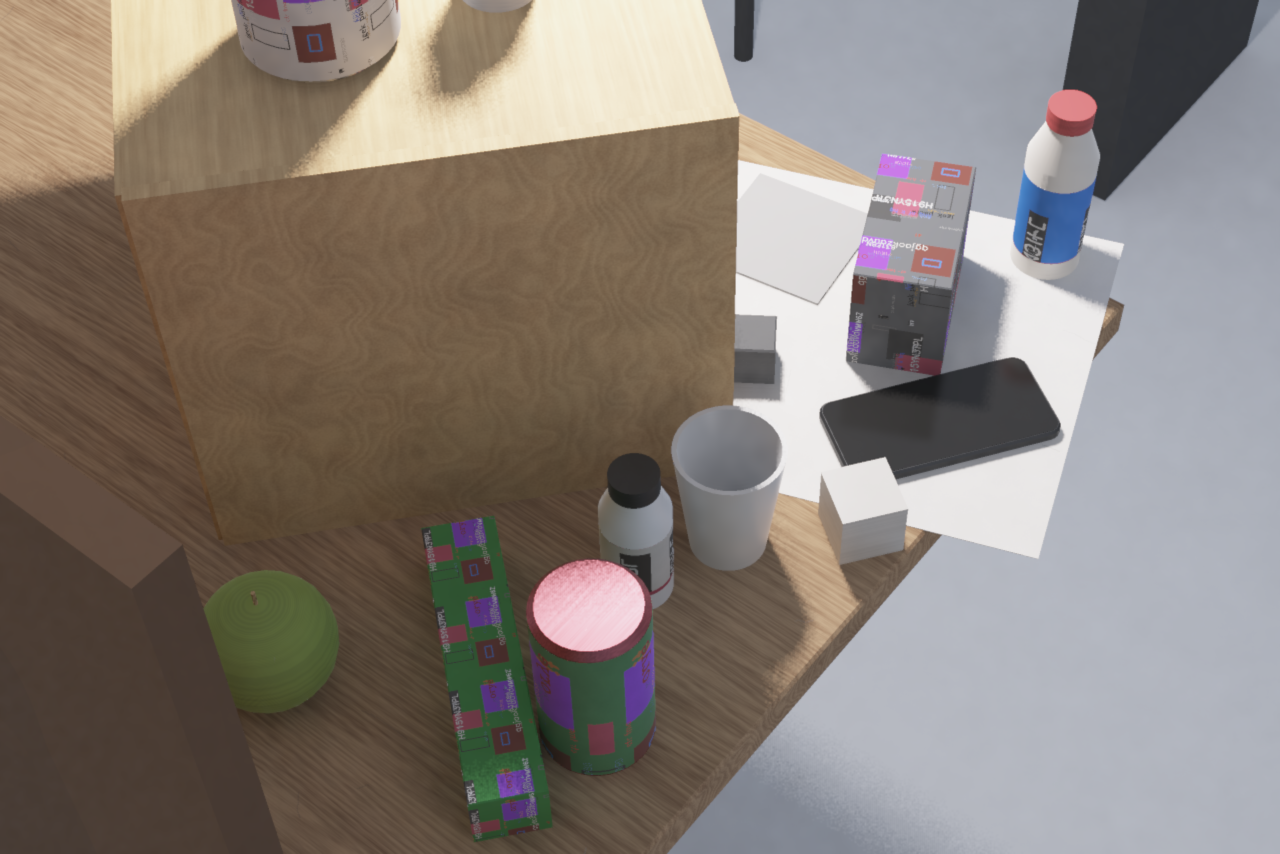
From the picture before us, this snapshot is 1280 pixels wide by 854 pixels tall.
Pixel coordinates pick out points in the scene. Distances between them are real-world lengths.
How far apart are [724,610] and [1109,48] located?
1555 millimetres

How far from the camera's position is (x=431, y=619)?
3.911 ft

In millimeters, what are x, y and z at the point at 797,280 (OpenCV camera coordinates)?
(107, -99, 1362)

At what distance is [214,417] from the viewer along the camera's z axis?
114.2 centimetres

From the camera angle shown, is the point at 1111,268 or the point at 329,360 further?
the point at 1111,268

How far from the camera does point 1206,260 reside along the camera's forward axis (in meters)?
2.63

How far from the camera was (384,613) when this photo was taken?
47.08 inches

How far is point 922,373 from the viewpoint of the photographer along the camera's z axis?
1.31 m

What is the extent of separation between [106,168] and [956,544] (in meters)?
1.21

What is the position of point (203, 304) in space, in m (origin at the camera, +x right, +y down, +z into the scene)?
(-0.233, -0.065, 1.073)

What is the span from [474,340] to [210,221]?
0.17 metres

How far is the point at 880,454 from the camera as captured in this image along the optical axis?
4.116ft

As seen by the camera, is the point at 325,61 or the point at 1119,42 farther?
the point at 1119,42

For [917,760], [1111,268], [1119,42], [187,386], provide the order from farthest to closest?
[1119,42] > [917,760] > [1111,268] > [187,386]

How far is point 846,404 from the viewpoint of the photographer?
1.28m

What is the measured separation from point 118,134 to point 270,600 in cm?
26.6

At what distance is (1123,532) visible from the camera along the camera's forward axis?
7.695 feet

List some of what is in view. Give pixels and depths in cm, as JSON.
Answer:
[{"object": "tile", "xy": [794, 238], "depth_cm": 138.8}, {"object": "box", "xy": [486, 680], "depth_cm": 111.5}]
